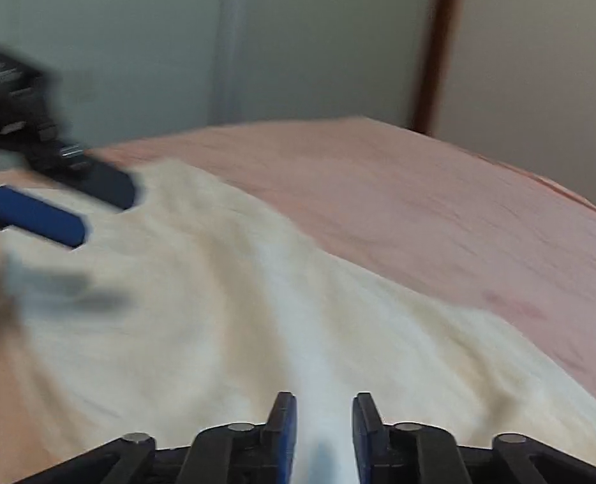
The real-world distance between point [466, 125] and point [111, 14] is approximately 120.6 cm.
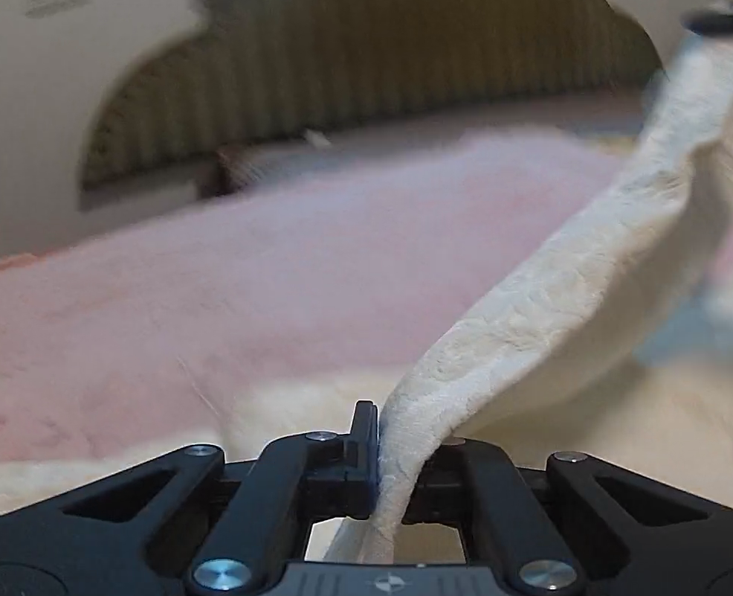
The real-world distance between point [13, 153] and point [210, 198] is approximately 56.3 cm.
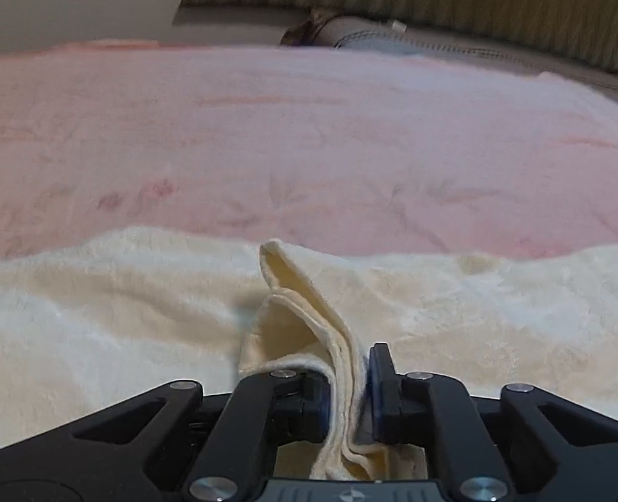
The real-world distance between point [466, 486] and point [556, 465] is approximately 1.7 cm.
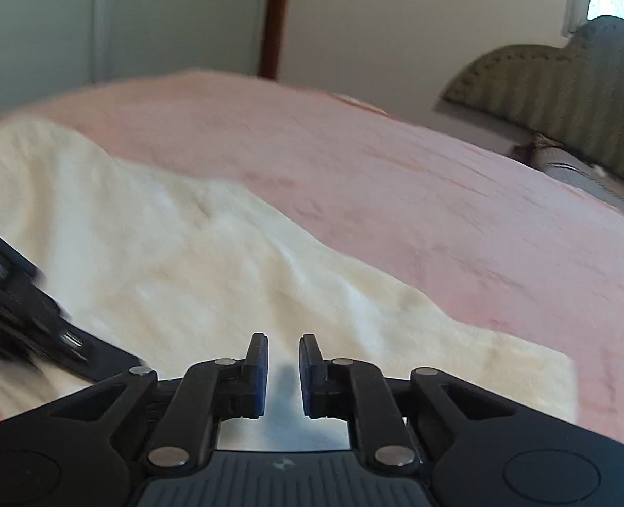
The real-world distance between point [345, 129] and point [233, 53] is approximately 104.2 cm.
